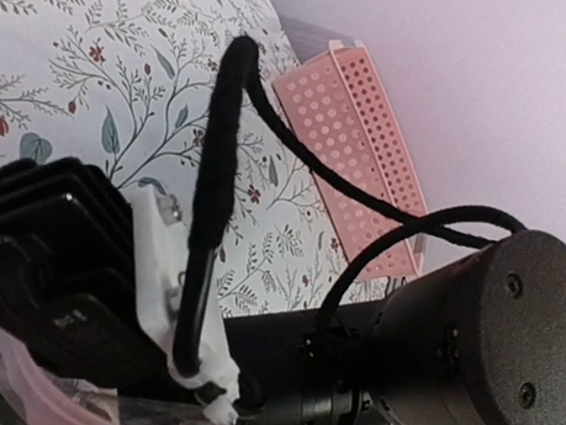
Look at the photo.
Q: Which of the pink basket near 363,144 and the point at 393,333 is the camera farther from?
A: The pink basket near 363,144
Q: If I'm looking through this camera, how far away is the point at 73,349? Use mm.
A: 68mm
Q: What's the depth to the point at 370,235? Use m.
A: 0.49m
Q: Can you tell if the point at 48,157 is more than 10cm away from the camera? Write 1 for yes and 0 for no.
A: 1
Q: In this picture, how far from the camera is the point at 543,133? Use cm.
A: 56cm
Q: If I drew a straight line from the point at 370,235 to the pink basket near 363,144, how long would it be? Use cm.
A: 11cm
